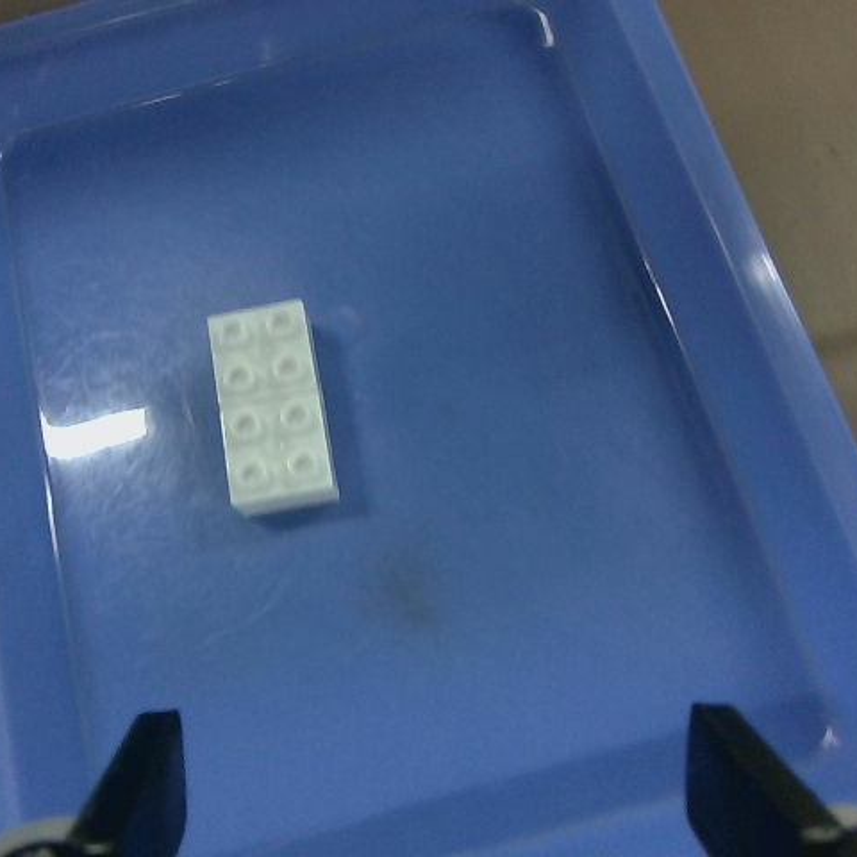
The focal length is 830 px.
Would you say the block @ (x=268, y=391) is wider than 7 cm?
[1] Yes
[2] No
Answer: 2
Report the longest visible dimension of the block @ (x=268, y=391).
[1] 13.7 cm
[2] 6.7 cm
Answer: 2
